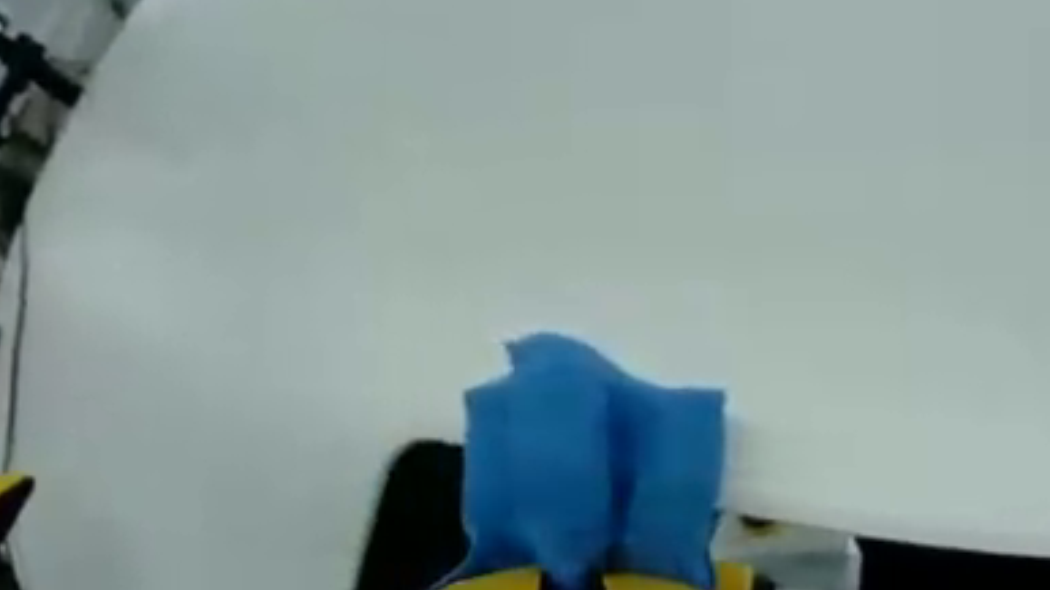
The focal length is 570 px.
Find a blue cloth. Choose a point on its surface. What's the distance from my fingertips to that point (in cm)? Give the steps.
Where the fingertips would meet: pixel (592, 547), depth: about 12.8 cm
Blue cloth: pixel (597, 463), depth: about 11.2 cm
Forward = object depth - fingertip depth = 11.2 - 12.8 = -1.6 cm
Right of the fingertips: about -0.1 cm
Down from the fingertips: about -2.5 cm
Distance = sqrt(forward^2 + right^2 + down^2) = sqrt((-1.6)^2 + (-0.1)^2 + (-2.5)^2) = 3.0 cm
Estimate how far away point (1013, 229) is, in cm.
12.1
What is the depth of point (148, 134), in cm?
32.7
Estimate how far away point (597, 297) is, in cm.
16.2
